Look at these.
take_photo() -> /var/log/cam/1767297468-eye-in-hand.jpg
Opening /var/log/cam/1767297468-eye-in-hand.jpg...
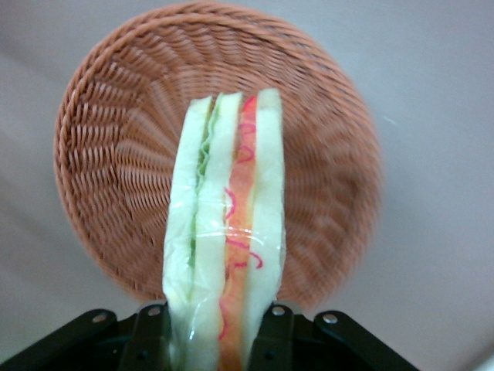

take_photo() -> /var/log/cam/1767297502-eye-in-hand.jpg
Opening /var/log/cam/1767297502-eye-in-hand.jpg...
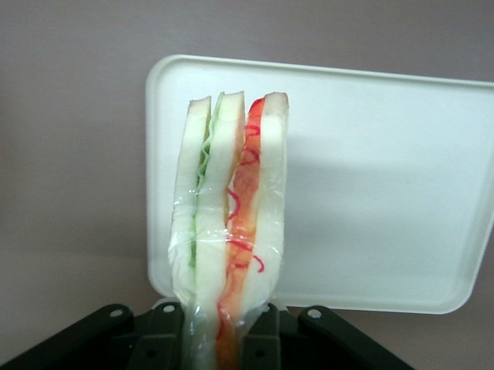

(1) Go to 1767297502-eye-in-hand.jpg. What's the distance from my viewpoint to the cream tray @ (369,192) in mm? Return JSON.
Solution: {"value_mm": 328}
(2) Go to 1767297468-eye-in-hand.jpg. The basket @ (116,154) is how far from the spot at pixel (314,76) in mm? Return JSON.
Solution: {"value_mm": 213}
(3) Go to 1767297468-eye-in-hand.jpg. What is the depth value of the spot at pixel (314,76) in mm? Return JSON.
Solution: {"value_mm": 221}
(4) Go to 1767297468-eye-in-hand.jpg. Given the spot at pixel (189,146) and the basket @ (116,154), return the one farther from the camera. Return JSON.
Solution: {"value": "basket @ (116,154)"}
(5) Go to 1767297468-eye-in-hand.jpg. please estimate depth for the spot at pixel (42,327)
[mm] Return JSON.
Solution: {"value_mm": 427}
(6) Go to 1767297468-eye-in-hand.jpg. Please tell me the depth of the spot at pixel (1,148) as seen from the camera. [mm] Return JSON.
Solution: {"value_mm": 347}
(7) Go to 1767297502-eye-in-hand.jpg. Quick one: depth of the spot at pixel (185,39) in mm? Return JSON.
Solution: {"value_mm": 289}
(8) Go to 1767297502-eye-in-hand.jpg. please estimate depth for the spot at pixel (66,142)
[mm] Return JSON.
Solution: {"value_mm": 313}
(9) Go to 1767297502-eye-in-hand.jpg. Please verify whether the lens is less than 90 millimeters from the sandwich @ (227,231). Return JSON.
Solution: {"value": false}
